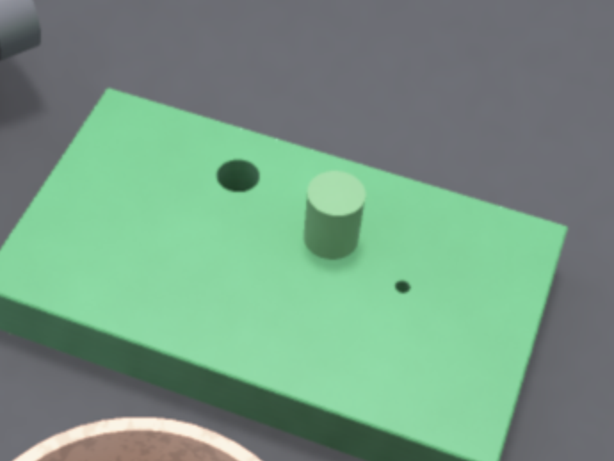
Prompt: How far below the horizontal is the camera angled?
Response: 51°.

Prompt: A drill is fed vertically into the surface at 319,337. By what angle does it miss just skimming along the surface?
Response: 90°.

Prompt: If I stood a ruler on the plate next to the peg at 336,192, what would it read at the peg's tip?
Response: 2 centimeters.

